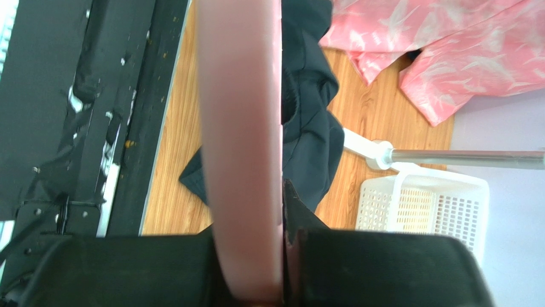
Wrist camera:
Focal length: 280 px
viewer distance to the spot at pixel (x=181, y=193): 36.3 cm
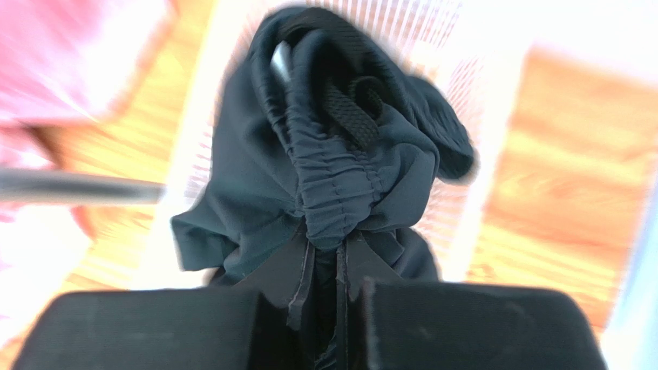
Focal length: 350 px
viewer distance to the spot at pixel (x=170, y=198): 31.2 cm
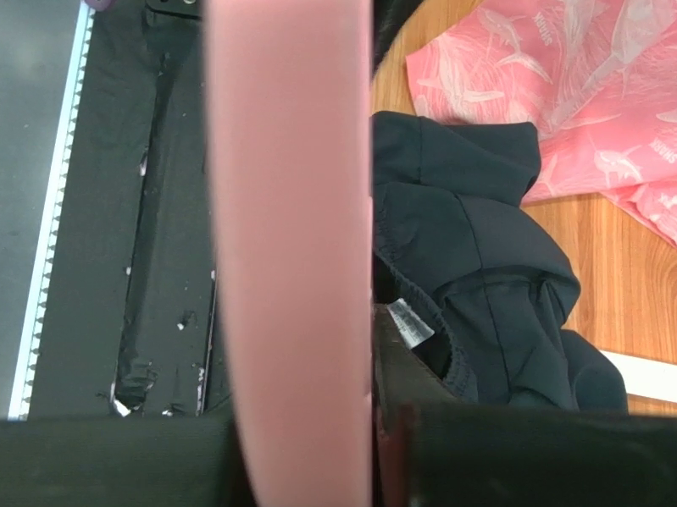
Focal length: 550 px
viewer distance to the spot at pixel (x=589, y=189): 45.4 cm
